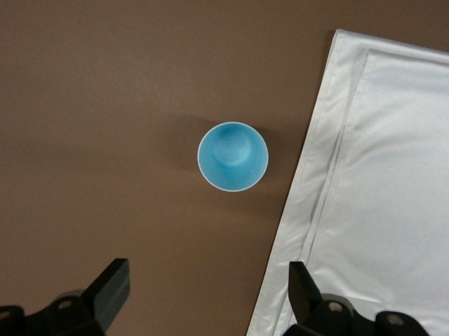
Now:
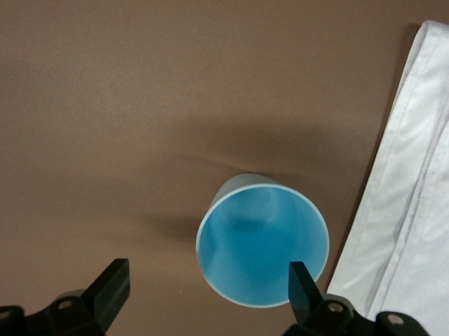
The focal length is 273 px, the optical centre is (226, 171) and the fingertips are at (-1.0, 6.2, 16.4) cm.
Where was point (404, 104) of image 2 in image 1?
[328, 81]
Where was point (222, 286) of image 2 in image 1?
[216, 183]
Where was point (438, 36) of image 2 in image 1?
[343, 38]
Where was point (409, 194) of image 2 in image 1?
[335, 139]
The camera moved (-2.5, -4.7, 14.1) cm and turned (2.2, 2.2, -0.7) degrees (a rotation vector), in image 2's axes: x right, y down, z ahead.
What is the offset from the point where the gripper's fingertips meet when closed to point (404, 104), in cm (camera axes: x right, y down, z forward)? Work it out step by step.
Match in image 1: (328, 81)
Lens distortion: small
Corrected for the turn = (328, 81) rotated by (-2.2, -2.2, 0.7) degrees = (316, 95)
Parallax in x = 316 − 404 = -88 px
Pixels from centre = 316 − 226 = 90 px
Depth = (focal length × move right − pixels from centre × move ahead) ÷ parallax = (273 × (-2.5) − 90 × 14.1) ÷ (-88) = (-682.5 − 1269) ÷ (-88) = -1951.5 ÷ (-88) = 22.2 cm
Right of the camera = (x − centre x) × depth ÷ focal length = (404 − 226) × 22.2 ÷ 273 = 14.5 cm
Down from the camera = (y − centre y) × depth ÷ focal length = (104 − 171) × 22.2 ÷ 273 = -5.4 cm
Offset = (right, down, depth) − fingertips = (14.5, -5.4, 22.2) − (-1.0, 6.2, 16.4) = (15.5, -11.6, 5.8) cm
Would closing now pinch that exact spot? no
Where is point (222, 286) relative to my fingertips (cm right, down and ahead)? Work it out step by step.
Match in image 1: (216, 183)
Lens distortion: small
Corrected for the turn = (216, 183) rotated by (-2.2, -2.2, 0.7) degrees = (205, 193)
Parallax in y = 193 − 286 = -93 px
Pixels from centre = 193 − 171 = 22 px
Depth = (focal length × move down − pixels from centre × move ahead) ÷ parallax = (273 × (-4.7) − 22 × 14.1) ÷ (-93) = (-1283.1 − 310.2) ÷ (-93) = -1593.3 ÷ (-93) = 17.1 cm
Right of the camera = (x − centre x) × depth ÷ focal length = (222 − 226) × 17.1 ÷ 273 = -0.3 cm
Down from the camera = (y − centre y) × depth ÷ focal length = (286 − 171) × 17.1 ÷ 273 = 7.2 cm
Offset = (right, down, depth) − fingertips = (-0.3, 7.2, 17.1) − (-1.0, 6.2, 16.4) = (0.7, 1.0, 0.7) cm
Would closing now pinch that exact spot? maybe
